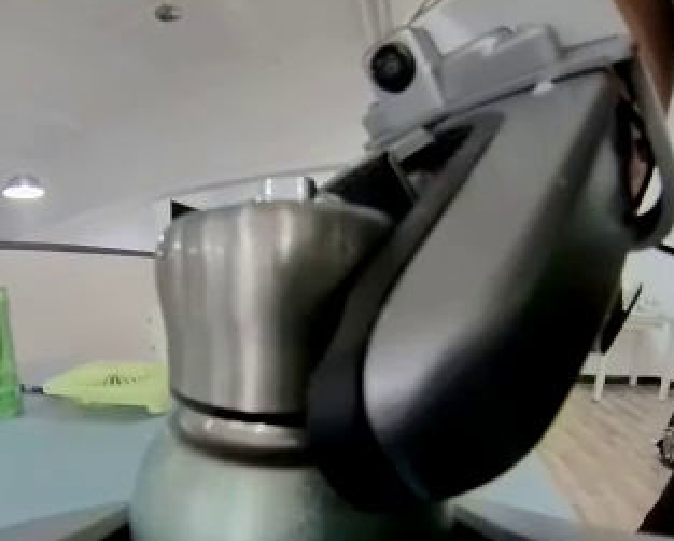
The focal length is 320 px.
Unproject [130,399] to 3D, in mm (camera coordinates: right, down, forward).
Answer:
(-200, 120, 254)

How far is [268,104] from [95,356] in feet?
11.903

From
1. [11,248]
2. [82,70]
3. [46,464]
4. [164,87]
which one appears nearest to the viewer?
[46,464]

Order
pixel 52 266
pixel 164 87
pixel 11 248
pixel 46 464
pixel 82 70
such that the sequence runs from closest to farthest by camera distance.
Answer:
pixel 46 464
pixel 11 248
pixel 52 266
pixel 82 70
pixel 164 87

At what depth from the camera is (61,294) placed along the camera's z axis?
0.569m

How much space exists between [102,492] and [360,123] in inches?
145.54

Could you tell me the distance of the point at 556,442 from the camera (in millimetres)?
1580

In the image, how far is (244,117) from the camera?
143.52 inches

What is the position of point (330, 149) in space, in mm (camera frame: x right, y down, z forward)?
(-46, -1287, 3487)

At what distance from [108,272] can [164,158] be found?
3.849 meters

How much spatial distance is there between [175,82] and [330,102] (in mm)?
2051

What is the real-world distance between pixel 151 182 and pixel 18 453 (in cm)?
457.9

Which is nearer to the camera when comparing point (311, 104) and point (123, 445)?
point (123, 445)

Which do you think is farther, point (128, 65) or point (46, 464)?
point (128, 65)

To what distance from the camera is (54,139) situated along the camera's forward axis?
4.009 m

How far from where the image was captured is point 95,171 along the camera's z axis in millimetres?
4077

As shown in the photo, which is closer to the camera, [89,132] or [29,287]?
[29,287]

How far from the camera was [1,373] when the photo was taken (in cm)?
21.5

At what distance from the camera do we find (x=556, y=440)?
1.606 meters

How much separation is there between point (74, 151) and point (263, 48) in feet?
10.908

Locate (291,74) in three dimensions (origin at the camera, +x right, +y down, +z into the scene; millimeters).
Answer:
(-432, -2232, 3516)

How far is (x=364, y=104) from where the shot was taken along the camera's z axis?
3.397 m

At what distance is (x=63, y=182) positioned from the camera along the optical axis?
165.54 inches
